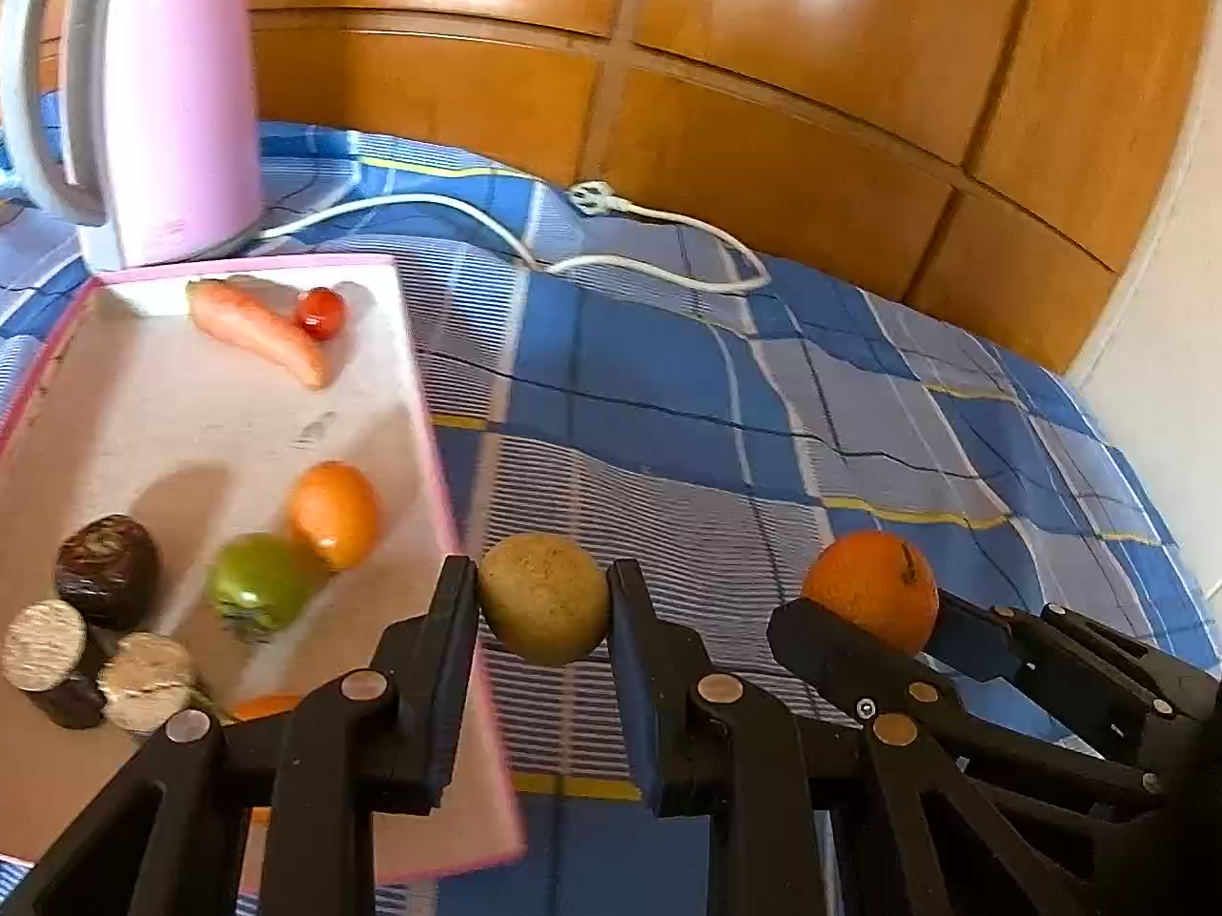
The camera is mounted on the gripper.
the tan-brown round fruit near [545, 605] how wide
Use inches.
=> About 1.0 in across.
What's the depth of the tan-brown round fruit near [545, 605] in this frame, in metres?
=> The tan-brown round fruit near [545, 605] sits about 0.107 m away.
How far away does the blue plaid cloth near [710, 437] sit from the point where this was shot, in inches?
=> Around 12.0 in.
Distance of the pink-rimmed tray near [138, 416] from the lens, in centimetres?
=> Maybe 22.7 cm.
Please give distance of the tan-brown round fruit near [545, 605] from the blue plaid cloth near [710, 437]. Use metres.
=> Somewhere around 0.220 m.
